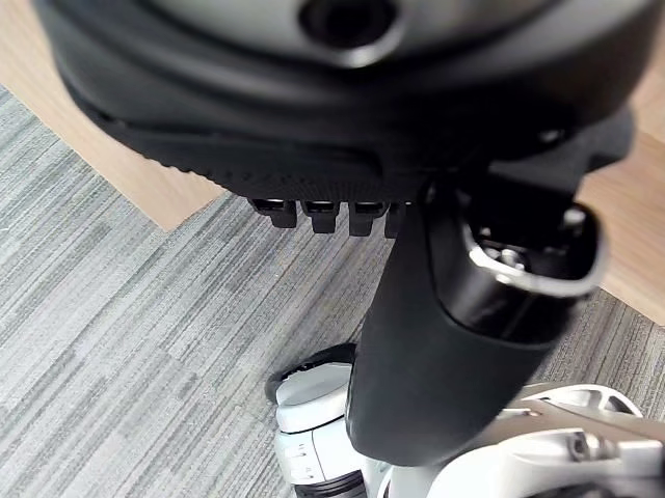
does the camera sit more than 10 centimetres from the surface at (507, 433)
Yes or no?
Yes.
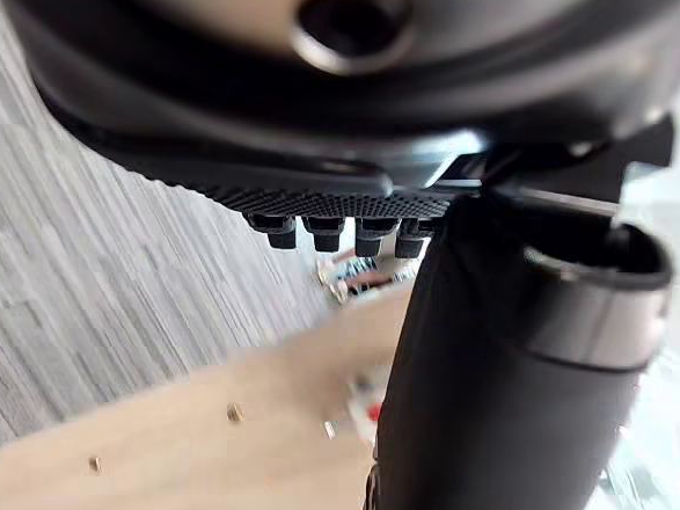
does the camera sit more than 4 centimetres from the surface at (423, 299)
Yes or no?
Yes.
